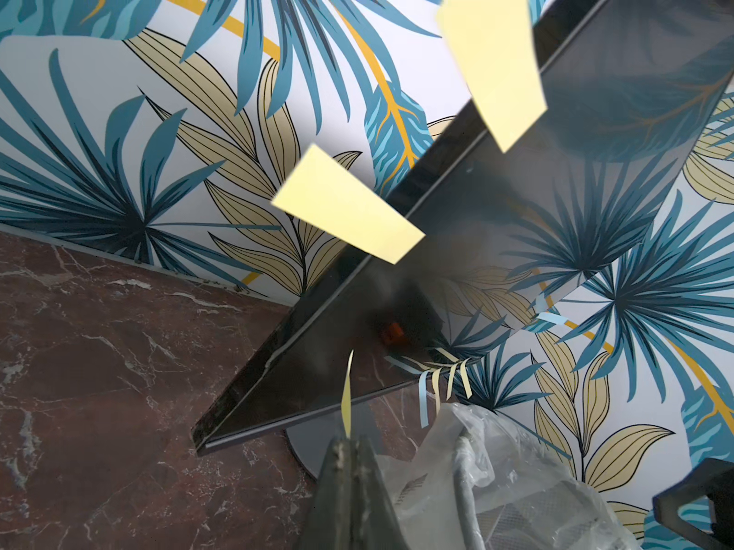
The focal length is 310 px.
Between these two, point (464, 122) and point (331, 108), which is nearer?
point (464, 122)

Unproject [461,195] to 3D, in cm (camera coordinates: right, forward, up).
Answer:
(3.9, 13.2, 3.1)

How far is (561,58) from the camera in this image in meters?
0.102

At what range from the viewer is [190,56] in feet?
1.258

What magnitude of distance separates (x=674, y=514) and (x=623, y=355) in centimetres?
64.1

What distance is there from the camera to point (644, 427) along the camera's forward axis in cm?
69.7

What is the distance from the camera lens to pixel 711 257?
2.284ft

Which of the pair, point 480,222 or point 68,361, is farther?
point 68,361

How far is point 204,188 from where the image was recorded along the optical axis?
48.9 cm

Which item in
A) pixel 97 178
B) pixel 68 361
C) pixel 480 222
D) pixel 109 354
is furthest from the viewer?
pixel 97 178

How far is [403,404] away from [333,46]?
659 mm

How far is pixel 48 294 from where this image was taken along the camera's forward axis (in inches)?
14.22

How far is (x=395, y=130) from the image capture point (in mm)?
574

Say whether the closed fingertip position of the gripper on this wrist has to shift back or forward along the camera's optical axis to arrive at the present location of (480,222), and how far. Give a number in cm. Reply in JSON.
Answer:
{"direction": "forward", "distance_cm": 6.8}

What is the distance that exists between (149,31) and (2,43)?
0.477ft

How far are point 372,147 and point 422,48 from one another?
0.531ft

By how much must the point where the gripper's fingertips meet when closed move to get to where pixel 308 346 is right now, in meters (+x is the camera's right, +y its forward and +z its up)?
(-0.026, 0.069, 0.014)

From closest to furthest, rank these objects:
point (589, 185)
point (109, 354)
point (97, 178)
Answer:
point (589, 185) < point (109, 354) < point (97, 178)

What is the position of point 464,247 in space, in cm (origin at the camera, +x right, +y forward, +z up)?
(5.4, 17.6, 1.5)

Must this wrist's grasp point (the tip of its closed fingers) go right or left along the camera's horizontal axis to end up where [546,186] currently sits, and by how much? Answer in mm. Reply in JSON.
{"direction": "right", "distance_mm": 101}

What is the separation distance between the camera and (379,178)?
2.046ft

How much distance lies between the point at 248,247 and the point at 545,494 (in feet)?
1.799

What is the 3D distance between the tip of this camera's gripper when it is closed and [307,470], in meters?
0.396

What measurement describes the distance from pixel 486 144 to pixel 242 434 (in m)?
0.224

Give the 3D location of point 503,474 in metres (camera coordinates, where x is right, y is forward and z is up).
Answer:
(0.131, 0.307, -0.180)

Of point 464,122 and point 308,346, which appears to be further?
point 308,346

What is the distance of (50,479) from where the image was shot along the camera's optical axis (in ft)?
0.851
